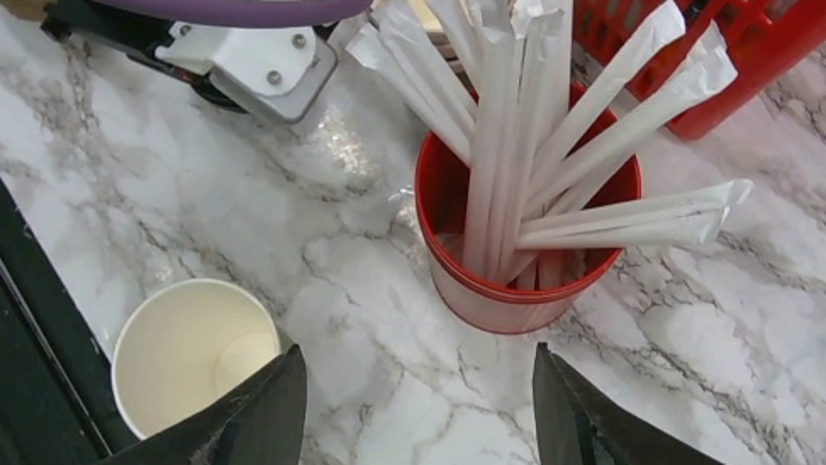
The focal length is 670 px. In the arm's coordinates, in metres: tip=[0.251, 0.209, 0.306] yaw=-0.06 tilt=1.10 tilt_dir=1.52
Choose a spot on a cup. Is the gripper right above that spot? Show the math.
Cup: at (200, 335)
Spot straight below the gripper: (449, 412)
Offset right in the picture: about -0.148 m
Offset up in the picture: about 0.045 m
Picture right, in the arm's axes = (cos(yaw), sin(yaw)) = (cos(-0.06), sin(-0.06)) = (0.998, -0.060)
Picture up, in the arm's axes = (-sin(yaw), cos(yaw)) = (0.060, 0.998)
Move = offset right * picture right + offset up * picture up = -0.148 * (0.998, -0.060) + 0.045 * (0.060, 0.998) = (-0.145, 0.054) m
New position = tip + move = (0.251, 0.209) + (-0.145, 0.054) = (0.106, 0.263) m
Length of the move = sqrt((-0.145)^2 + 0.054^2) = 0.155 m
Lined up (within 0.02 m)? 0.155 >= 0.02, so no
